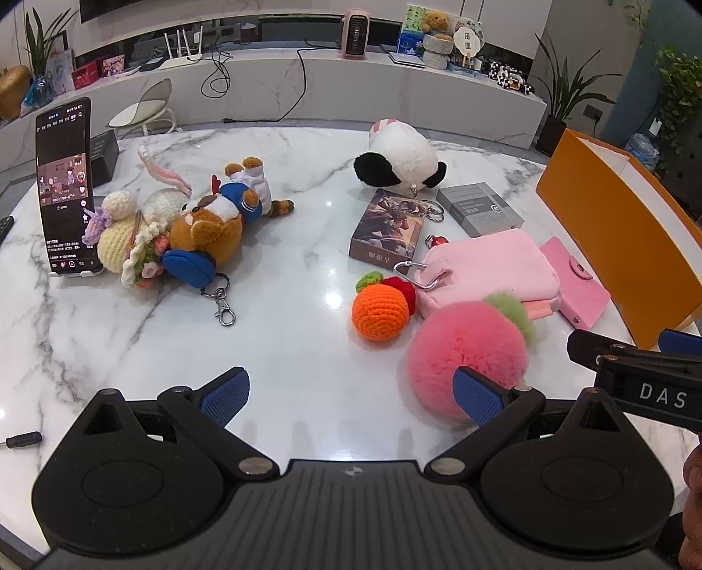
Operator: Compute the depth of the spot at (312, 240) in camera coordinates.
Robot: 311 millimeters.
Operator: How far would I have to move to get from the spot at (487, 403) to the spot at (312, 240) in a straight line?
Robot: 241 millimeters.
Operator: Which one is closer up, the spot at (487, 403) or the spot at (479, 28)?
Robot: The spot at (487, 403).
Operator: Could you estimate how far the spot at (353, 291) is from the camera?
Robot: 280 millimeters.
